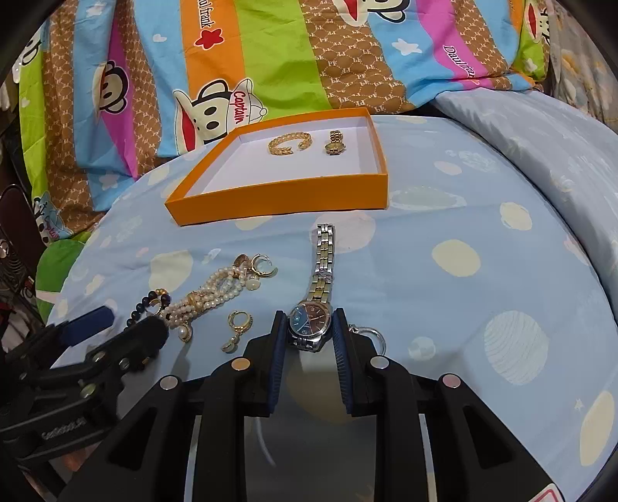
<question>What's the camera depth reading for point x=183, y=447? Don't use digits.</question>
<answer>Two inches</answer>
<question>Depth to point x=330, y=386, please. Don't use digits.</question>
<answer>Four inches</answer>
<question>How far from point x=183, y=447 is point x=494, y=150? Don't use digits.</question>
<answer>Fifteen inches</answer>
